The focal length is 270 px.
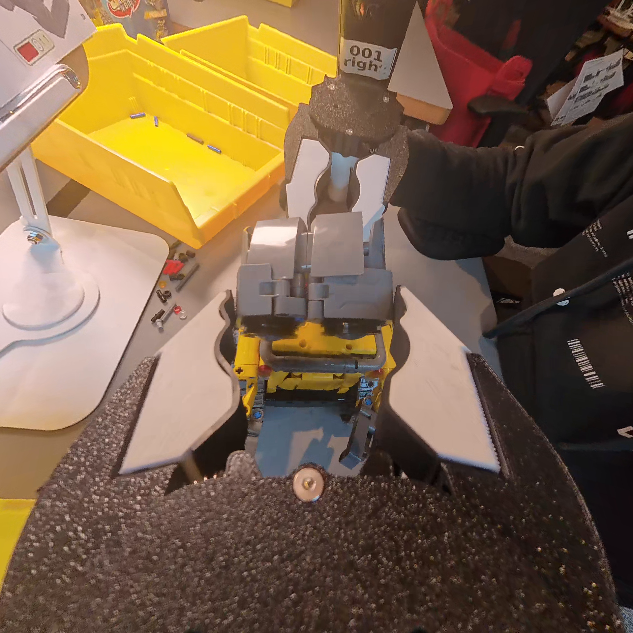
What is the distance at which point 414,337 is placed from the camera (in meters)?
0.098

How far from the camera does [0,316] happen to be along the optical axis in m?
0.248

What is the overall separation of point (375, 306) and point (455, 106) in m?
1.083

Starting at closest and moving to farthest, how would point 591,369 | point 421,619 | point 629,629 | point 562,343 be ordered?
point 421,619 → point 591,369 → point 562,343 → point 629,629

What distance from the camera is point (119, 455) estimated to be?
0.060m

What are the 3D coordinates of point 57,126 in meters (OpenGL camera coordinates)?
(-0.251, 0.185, -0.258)

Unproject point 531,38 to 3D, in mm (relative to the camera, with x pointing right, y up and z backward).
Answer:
(732, 948, -906)

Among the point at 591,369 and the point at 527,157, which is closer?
the point at 591,369

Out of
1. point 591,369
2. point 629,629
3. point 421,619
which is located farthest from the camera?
point 629,629

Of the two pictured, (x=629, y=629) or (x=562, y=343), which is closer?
(x=562, y=343)

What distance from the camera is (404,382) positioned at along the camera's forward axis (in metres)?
0.080

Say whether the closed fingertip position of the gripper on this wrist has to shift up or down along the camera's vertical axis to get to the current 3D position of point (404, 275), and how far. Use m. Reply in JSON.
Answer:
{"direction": "up", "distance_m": 0.046}

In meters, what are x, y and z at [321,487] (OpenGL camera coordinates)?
(0.001, -0.034, -0.052)

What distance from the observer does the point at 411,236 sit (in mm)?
421

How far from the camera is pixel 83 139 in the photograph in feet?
0.833

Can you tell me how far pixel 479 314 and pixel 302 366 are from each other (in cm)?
32.2

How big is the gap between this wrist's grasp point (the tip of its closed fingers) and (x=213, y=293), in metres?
0.201

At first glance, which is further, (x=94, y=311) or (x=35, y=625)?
(x=94, y=311)

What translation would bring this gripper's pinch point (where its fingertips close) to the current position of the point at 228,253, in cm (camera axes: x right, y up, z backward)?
(-11.4, 6.7, -19.2)

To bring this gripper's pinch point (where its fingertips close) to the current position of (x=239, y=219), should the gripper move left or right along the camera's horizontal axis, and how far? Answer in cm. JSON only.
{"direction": "left", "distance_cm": 10.9}

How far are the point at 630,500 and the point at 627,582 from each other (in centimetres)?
8.9

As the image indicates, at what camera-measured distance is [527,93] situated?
93.7 cm

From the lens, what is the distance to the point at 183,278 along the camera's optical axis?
12.13 inches

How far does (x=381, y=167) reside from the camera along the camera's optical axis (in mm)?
202

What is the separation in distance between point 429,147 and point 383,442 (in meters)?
0.366

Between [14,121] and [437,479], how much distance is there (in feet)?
0.873

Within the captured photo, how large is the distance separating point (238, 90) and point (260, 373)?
0.396 meters
